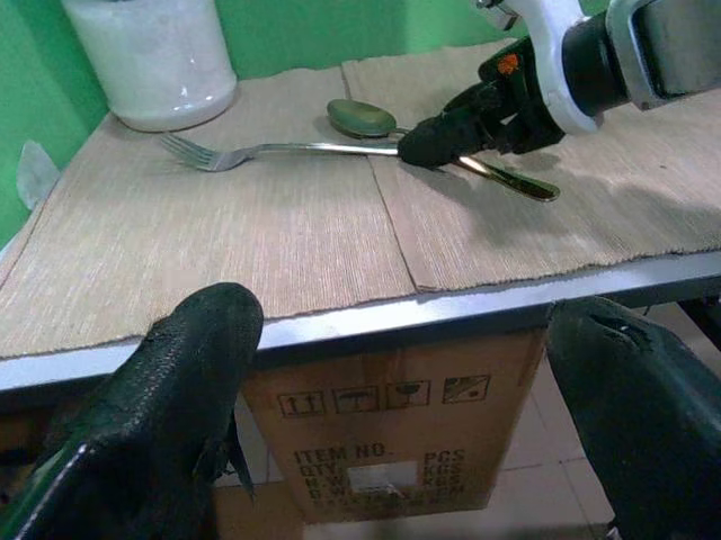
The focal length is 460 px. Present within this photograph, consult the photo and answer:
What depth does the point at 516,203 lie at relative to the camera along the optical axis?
0.947 ft

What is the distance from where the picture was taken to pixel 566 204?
285 mm

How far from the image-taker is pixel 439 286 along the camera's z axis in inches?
9.60

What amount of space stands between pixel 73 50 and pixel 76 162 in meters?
0.10

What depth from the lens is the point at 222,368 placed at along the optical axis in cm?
8.1

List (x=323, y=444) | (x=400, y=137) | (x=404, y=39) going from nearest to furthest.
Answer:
(x=400, y=137), (x=404, y=39), (x=323, y=444)

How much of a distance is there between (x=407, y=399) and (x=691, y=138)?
35.0cm

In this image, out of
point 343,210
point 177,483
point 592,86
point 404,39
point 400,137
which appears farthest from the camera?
point 404,39

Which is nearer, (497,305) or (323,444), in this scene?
(497,305)

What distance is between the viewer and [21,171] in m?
0.32

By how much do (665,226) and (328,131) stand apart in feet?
0.81

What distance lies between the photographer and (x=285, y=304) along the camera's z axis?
0.24 meters

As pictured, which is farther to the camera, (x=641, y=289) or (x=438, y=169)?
(x=438, y=169)

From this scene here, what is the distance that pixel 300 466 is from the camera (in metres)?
0.63

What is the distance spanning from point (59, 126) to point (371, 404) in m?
0.39

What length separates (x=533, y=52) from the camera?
0.761 feet

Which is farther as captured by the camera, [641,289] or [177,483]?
[641,289]

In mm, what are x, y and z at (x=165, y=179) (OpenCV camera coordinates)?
(-147, -67, 339)

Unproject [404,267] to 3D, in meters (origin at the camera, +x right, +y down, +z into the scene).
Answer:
(0.022, -0.002, 0.257)

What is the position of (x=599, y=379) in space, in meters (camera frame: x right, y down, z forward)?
(0.041, 0.019, 0.079)

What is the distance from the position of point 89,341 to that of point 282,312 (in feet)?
0.33

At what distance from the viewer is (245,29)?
44.4 cm

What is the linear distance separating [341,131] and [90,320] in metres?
0.23
